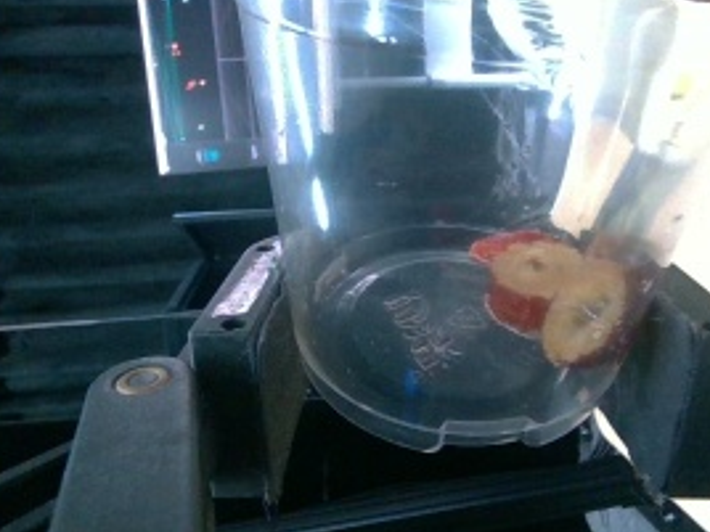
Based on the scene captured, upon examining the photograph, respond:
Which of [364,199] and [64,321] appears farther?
[64,321]

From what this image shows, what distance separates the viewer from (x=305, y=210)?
0.07m

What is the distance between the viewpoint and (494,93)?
6.3 cm

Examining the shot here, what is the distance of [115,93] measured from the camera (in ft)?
5.75

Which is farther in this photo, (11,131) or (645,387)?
(11,131)

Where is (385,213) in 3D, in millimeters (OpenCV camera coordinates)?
(4, -7, 71)

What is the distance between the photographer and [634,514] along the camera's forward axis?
1.45 m

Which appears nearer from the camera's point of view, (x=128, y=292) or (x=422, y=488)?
(x=422, y=488)

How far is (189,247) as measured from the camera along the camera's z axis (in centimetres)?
190.8

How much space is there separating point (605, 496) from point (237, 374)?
4.814ft

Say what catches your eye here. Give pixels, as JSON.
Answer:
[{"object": "clear cup", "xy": [456, 207]}]

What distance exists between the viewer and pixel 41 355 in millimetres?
1957

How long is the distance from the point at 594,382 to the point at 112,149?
191.9 centimetres

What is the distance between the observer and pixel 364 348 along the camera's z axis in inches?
3.14

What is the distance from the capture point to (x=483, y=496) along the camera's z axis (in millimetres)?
1283

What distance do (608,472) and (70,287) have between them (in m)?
1.69

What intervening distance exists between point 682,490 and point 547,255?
4.1cm

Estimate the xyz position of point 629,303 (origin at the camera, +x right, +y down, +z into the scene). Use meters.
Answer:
(0.038, 0.005, 0.076)
